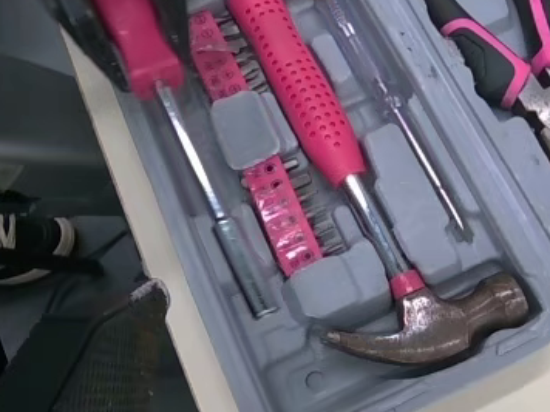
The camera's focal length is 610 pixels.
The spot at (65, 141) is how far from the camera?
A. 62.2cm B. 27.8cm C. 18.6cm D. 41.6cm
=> D
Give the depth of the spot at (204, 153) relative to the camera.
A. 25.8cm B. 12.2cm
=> A
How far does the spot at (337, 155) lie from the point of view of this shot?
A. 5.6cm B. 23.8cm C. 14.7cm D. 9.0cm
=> B
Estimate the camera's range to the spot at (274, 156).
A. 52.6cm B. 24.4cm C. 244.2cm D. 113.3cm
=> B
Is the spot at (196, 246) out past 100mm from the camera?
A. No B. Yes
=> B
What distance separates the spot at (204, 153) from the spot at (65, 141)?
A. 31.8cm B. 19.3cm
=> B
